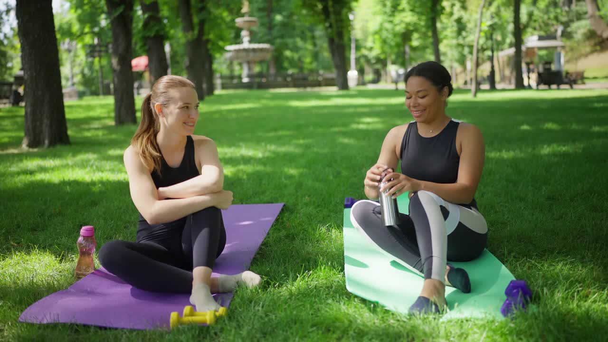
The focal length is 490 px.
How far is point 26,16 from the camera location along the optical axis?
869cm

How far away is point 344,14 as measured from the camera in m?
29.8

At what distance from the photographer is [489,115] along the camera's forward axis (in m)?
12.5

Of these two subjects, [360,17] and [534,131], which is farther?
[360,17]

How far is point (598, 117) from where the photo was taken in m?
10.7

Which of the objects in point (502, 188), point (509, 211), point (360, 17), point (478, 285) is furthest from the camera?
point (360, 17)

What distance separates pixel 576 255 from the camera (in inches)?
135

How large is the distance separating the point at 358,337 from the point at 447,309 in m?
0.53

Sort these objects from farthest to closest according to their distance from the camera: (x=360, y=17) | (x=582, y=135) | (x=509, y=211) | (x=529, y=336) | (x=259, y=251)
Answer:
(x=360, y=17) > (x=582, y=135) > (x=509, y=211) > (x=259, y=251) > (x=529, y=336)

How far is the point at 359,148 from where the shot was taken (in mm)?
8352

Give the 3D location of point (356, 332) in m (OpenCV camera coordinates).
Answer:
(0.26, 0.82, 2.49)

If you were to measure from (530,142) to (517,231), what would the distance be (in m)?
4.66

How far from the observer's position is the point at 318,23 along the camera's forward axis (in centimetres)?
3089

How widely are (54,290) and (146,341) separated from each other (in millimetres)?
1100

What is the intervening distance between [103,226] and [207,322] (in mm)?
2388

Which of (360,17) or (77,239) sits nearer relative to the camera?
(77,239)

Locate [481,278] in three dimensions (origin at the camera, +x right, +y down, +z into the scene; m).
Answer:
(1.09, 0.66, 3.03)

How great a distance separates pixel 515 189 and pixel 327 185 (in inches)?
82.7

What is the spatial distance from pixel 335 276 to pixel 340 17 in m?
28.3

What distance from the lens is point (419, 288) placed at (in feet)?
9.66

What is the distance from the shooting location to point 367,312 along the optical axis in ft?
8.76

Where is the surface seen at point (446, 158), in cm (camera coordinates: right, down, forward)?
(94, -8, 327)

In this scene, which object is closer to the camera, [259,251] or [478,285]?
[478,285]
